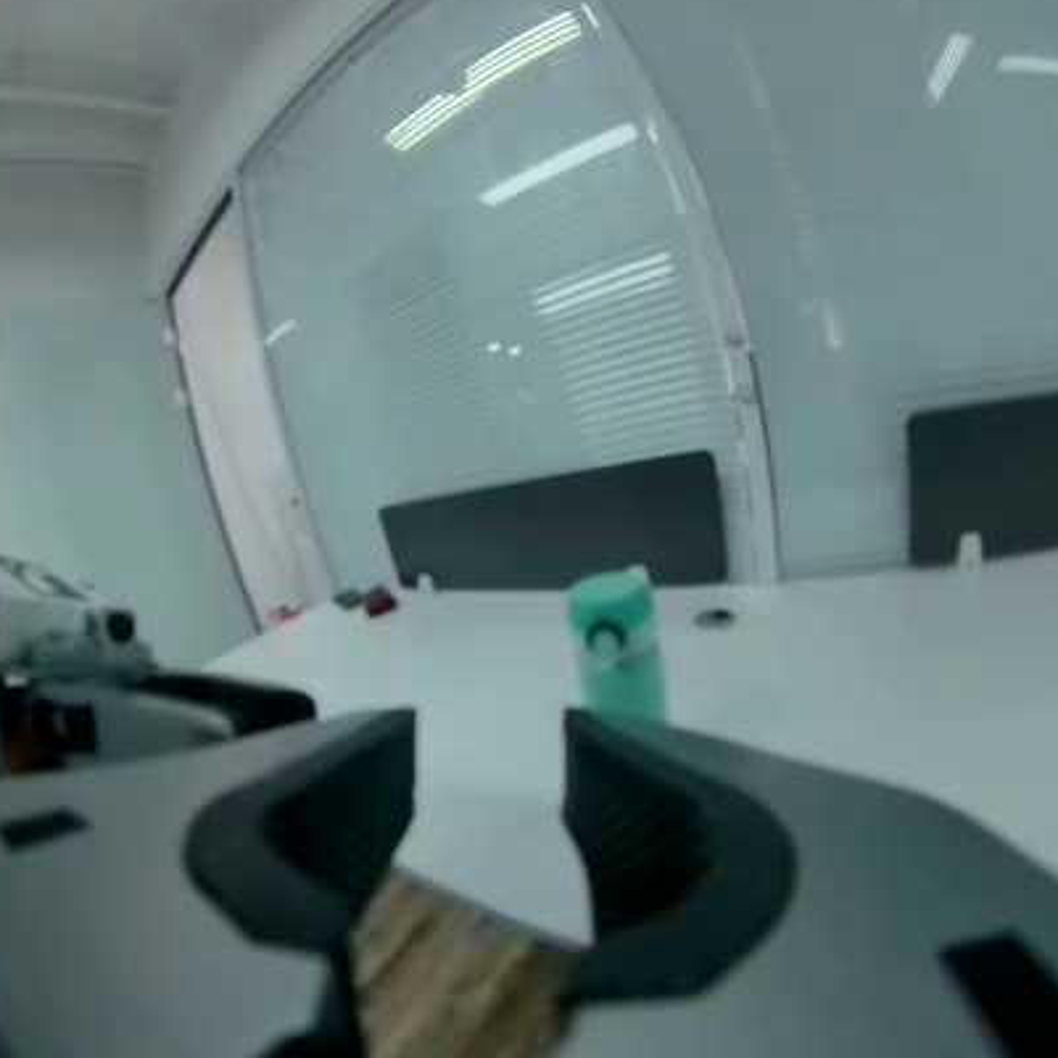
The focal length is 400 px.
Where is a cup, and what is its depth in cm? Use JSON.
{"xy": [616, 639], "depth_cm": 22.4}
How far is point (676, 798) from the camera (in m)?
0.066
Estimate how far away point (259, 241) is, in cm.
110.9
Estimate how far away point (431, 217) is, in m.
0.759
